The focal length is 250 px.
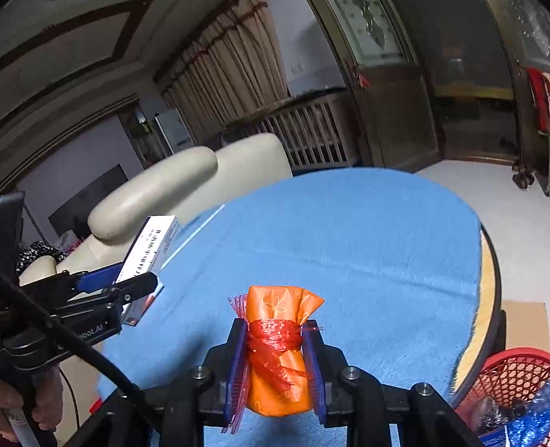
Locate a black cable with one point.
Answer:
[66, 338]

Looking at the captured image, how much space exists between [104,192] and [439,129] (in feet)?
15.402

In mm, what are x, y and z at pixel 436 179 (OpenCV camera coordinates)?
(1338, -417, 1729)

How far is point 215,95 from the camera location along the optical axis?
336.2 cm

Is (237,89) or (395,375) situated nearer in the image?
(395,375)

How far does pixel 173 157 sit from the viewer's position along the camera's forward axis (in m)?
0.824

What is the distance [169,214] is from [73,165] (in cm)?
390.9

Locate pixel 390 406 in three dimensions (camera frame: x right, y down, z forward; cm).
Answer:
(3.8, 5.7, 5.7)

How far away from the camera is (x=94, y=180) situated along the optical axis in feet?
10.987

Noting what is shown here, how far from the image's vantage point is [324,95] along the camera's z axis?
188.8 centimetres

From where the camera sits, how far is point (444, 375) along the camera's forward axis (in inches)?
6.68

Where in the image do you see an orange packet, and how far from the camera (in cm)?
[277,355], 10.1 cm

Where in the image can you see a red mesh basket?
[528,415]

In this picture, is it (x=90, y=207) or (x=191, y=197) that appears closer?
(x=191, y=197)

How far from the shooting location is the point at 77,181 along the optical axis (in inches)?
123.50

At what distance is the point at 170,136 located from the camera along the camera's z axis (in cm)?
406.5

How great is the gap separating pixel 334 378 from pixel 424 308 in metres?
0.251

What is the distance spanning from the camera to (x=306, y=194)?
703 millimetres

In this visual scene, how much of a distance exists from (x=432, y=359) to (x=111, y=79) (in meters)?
4.938
